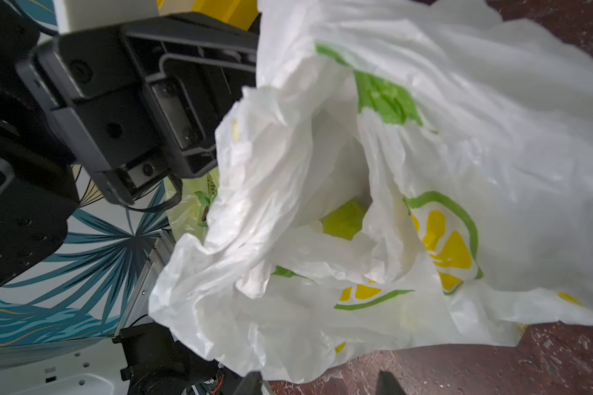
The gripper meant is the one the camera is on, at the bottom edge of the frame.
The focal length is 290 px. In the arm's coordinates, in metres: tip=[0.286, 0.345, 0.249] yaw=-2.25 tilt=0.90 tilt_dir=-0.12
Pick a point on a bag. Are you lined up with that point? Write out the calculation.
Bag: at (443, 166)
Spot straight below the gripper: (448, 334)
Error right in the image ≈ 0.046 m
Error up in the image ≈ 0.061 m
Image right, in the arm's axes = (cos(yaw), sin(yaw)) = (cos(-2.25), sin(-2.25)) = (-0.628, -0.778)
Image up, in the arm's axes = (-sin(yaw), cos(yaw)) = (0.778, -0.628)
Move = error right · image right + error up · image up = 0.046 · (-0.628, -0.778) + 0.061 · (0.778, -0.628) = (0.019, -0.074) m
Goal = tip + move = (0.286, 0.345) + (0.019, -0.074) = (0.305, 0.271) m
Distance to move = √(0.019² + (-0.074)²) = 0.076 m
Lined up (within 0.02 m)? 0.076 ≥ 0.02, so no
